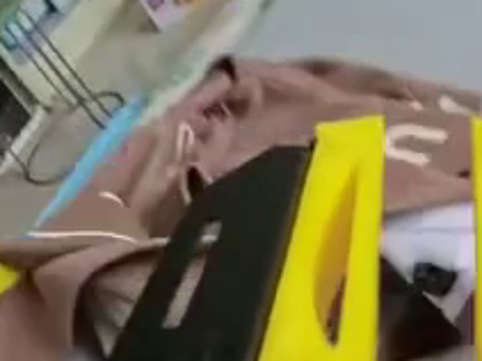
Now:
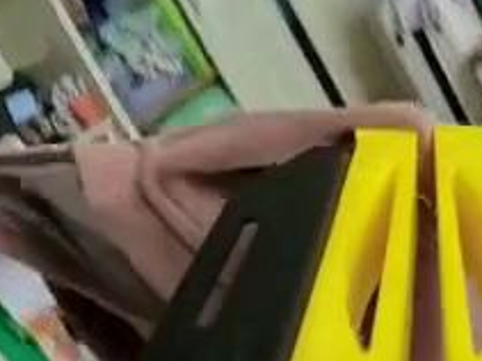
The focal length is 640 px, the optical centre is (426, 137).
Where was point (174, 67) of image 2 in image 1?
out of view
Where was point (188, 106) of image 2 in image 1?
out of view
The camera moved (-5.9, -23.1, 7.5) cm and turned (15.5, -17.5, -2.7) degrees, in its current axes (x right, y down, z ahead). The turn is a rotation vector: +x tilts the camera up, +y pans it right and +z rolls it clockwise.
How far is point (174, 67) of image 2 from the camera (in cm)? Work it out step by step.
Match in image 1: out of view, so can't triangulate
Depth by eye ≈ 256.9 cm
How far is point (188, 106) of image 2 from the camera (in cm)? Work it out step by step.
Match in image 1: out of view, so can't triangulate
Depth by eye ≈ 256.5 cm
